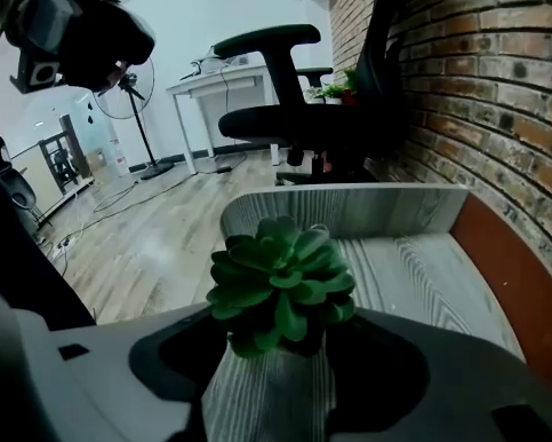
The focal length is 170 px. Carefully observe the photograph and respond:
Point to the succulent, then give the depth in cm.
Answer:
(278,283), 7.0 cm

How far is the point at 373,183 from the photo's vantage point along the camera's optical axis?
6.02 inches

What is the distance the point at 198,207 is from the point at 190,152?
2.546ft

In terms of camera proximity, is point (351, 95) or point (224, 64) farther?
point (224, 64)

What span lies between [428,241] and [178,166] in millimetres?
2218

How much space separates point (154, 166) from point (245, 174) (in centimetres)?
143.1

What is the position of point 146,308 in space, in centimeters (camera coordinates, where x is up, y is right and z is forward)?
(-31.1, -45.9, 49.6)

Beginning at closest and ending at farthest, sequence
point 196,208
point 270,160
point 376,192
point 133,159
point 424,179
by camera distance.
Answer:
point 376,192 < point 424,179 < point 196,208 < point 270,160 < point 133,159

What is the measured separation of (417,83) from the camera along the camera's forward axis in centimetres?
39.5

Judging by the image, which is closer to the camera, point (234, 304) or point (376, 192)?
point (234, 304)

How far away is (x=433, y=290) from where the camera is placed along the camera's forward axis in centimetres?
11.8

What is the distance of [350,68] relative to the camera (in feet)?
2.876

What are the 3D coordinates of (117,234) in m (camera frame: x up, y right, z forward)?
(-0.085, -1.009, 0.877)

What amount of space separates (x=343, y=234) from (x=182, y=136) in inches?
64.60

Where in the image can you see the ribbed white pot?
(264, 410)

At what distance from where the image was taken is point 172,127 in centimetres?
174.8

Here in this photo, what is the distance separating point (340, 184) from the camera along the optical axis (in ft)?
0.517

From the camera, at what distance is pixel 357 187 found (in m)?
0.152

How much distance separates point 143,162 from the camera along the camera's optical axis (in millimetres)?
2018
